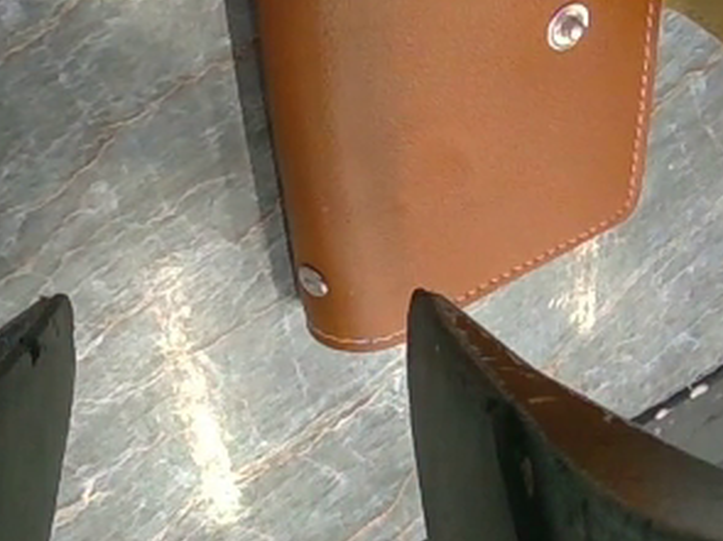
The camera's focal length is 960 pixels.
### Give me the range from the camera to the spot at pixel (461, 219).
Around 180 millimeters.

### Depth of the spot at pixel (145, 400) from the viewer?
Around 183 millimeters.

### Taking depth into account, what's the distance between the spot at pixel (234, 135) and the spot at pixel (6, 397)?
Around 72 millimeters.

